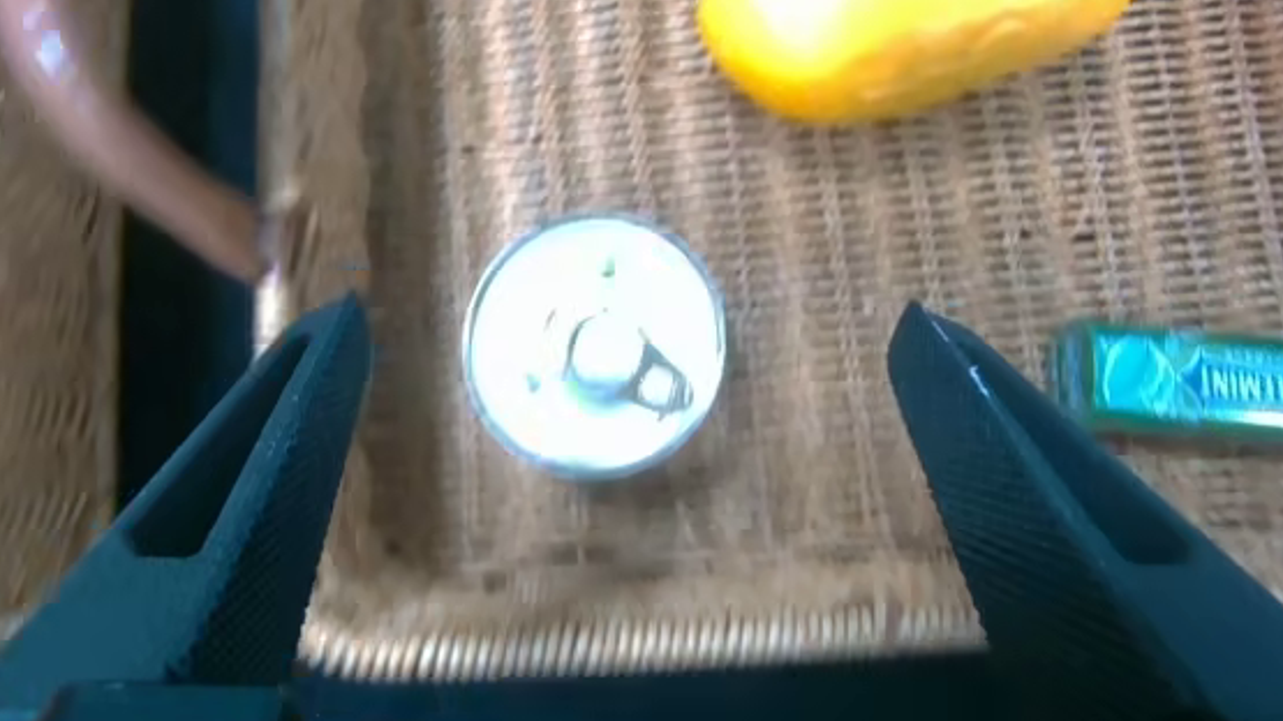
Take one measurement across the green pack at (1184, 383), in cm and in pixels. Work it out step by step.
Real span ≈ 3.0 cm
Edge pixels: (1180, 439), (1188, 330)
Span in the image = √((1188 − 1180)² + (439 − 330)²) = 109 px
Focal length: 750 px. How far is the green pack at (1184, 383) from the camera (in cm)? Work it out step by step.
Distance from the camera = focal length × real span / span in the image = 750 × 3.0 / 109 = 20.6 cm
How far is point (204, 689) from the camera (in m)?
0.064
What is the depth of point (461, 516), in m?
0.221
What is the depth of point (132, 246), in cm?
23.8
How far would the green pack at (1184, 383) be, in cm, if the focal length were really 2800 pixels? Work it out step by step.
Distance from the camera = focal length × real span / span in the image = 2800 × 3.0 / 109 = 77.1 cm
